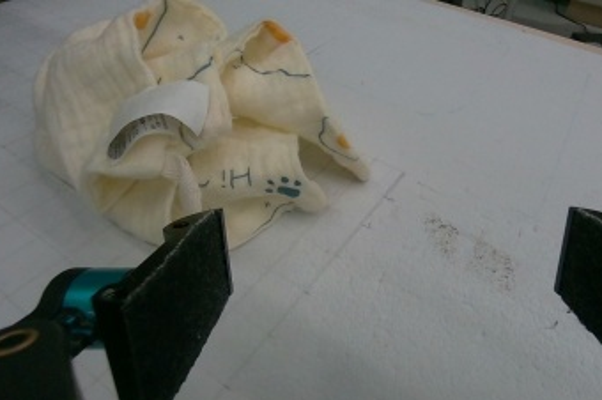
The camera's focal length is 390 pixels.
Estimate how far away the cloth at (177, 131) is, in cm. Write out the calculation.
True span ≈ 12.0 cm
Endpoints: (75, 188), (307, 60)
Span in pixels = sqrt((307 - 75)^2 + (188 - 60)^2) = 265 px
Depth = focal length * true span / span in pixels = 390 * 12.0 / 265 = 17.7 cm
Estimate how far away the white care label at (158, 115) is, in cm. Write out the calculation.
True span ≈ 4.0 cm
Endpoints: (112, 130), (208, 101)
Span in pixels = sqrt((208 - 112)^2 + (130 - 101)^2) = 100 px
Depth = focal length * true span / span in pixels = 390 * 4.0 / 100 = 15.6 cm
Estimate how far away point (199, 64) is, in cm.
17.6
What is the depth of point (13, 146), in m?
0.218
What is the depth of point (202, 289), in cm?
8.4
